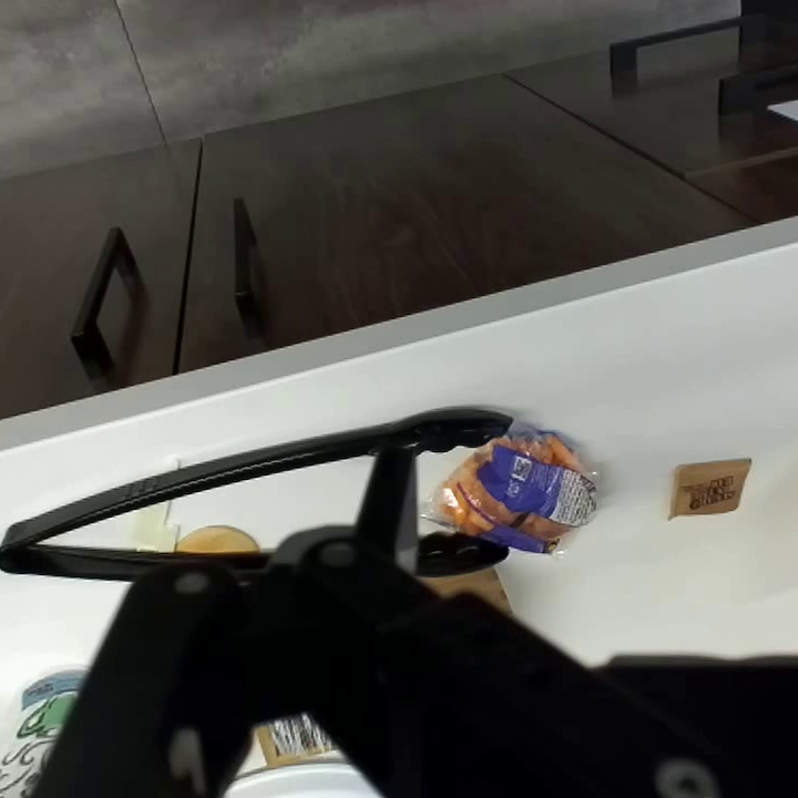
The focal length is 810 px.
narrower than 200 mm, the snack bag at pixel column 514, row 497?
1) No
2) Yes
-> 2)
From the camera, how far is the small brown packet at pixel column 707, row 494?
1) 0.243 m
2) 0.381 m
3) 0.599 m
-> 3)
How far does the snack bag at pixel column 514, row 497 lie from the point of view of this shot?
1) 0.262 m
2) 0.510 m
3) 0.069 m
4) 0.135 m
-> 2)
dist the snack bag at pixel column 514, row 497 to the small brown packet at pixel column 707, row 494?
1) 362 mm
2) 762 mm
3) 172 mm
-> 3)
